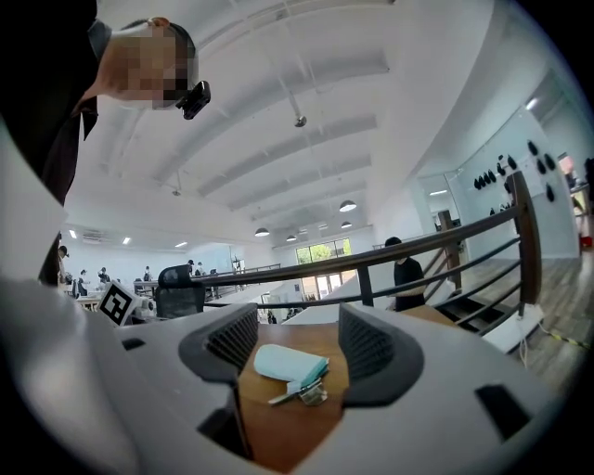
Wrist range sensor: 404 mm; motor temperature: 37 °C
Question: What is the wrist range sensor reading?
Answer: 404 mm

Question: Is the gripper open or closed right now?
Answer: It's open.

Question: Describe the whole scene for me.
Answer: The gripper is over a brown wooden surface with a light teal item and some metal pieces that look like keys between its jaws. A person with a device on their head leans in at the upper left, and a dark railing runs across the middle. Behind it is a large, bright white room with a curved ceiling, windows and several people in the distance.

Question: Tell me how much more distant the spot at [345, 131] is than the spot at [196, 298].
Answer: 1.98 meters

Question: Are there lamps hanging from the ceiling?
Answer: Yes, there are.

